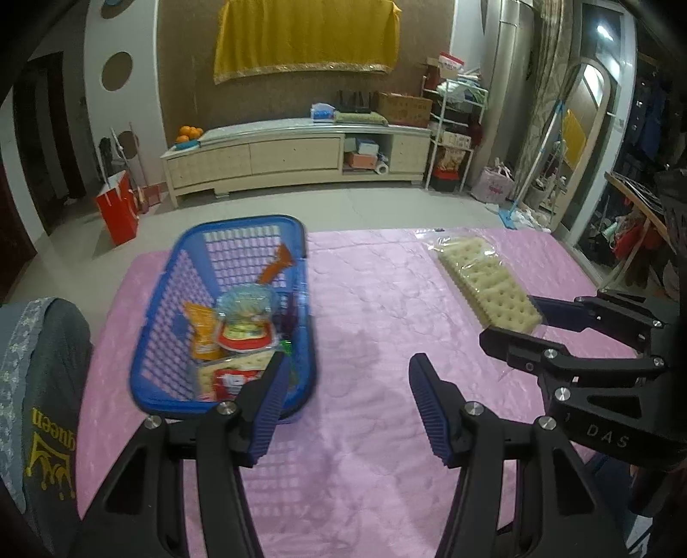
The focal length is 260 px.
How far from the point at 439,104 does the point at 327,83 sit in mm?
748

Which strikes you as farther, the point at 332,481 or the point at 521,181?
the point at 521,181

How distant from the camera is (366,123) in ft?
4.444

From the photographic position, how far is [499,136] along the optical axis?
140.9 cm

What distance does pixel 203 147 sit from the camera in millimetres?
1190

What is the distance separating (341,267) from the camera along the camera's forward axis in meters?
0.462

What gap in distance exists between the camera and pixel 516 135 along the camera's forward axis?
1409 mm

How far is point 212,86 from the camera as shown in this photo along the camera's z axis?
3.859 ft

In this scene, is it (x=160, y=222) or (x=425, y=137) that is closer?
(x=160, y=222)

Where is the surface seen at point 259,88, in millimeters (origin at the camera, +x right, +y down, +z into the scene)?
(-582, -1318, 1285)

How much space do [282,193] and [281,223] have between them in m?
1.308

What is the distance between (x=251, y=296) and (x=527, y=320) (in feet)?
1.041

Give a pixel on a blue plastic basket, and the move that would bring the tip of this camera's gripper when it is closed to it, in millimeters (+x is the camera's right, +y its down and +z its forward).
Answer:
(163, 326), offset (-202, 7, 106)

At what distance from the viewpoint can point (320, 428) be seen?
0.897 ft

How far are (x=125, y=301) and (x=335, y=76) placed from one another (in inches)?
69.33

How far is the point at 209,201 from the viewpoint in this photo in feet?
4.751

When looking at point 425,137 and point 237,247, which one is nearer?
point 237,247

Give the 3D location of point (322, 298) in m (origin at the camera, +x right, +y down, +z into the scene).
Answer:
(-0.040, 0.015, 0.412)

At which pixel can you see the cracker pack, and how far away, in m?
[485, 279], 0.148 m

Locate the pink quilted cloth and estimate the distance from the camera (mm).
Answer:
(365, 300), 415 mm
